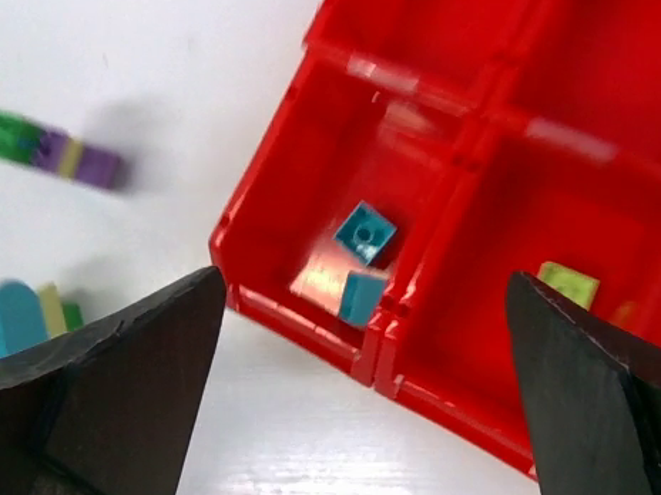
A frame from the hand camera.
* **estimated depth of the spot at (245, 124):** 17.1 in
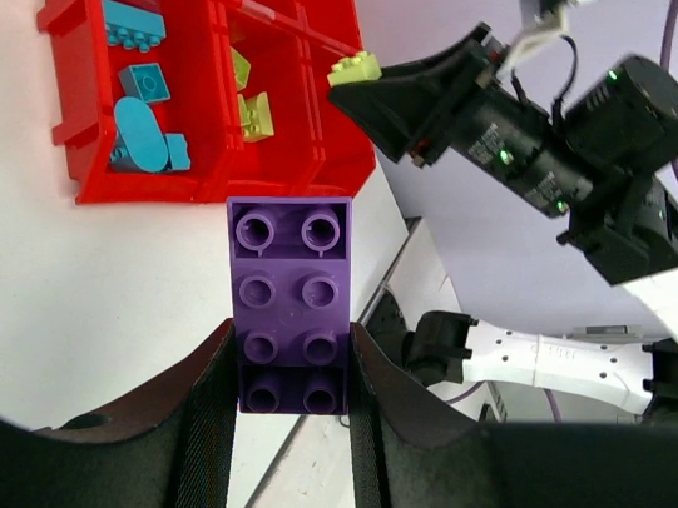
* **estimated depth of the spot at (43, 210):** 14.0 in
